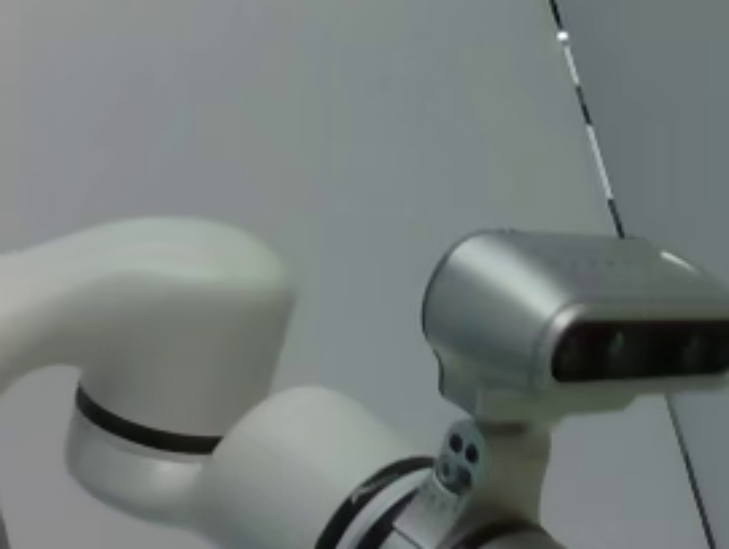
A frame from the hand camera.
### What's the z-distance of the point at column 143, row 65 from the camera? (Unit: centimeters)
93.9 cm

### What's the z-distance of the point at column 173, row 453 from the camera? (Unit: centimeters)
50.5 cm

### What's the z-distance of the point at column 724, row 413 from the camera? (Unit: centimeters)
97.4 cm

